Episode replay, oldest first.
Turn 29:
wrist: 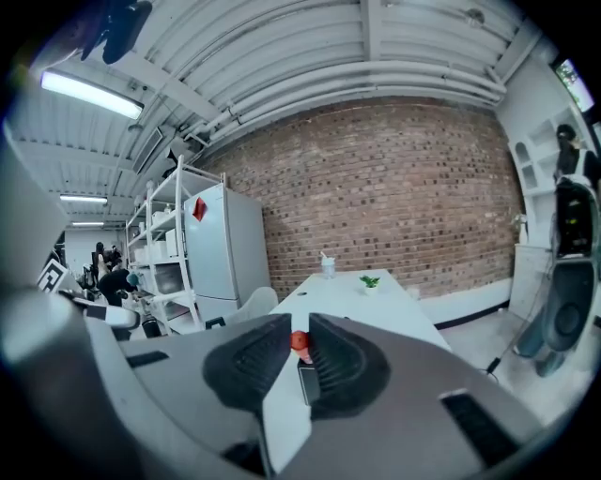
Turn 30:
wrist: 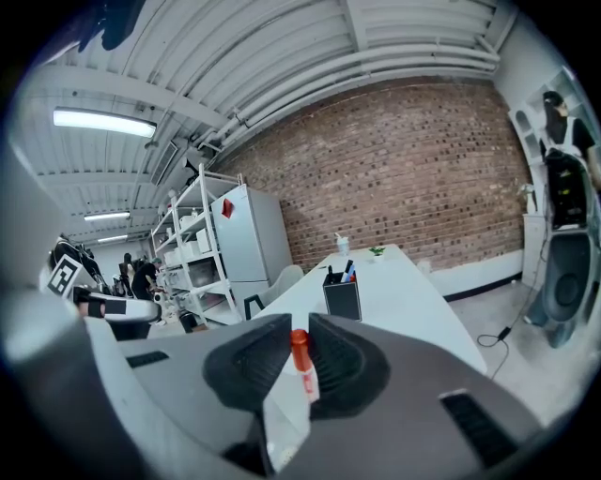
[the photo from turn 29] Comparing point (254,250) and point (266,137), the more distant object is point (266,137).
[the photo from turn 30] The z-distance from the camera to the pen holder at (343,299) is 34 centimetres.
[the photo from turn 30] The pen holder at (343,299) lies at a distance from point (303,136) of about 178 centimetres.
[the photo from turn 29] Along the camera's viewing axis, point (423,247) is 105 centimetres out.
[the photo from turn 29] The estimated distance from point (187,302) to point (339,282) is 139 centimetres.
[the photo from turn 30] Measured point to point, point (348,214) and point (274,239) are 79 centimetres apart.
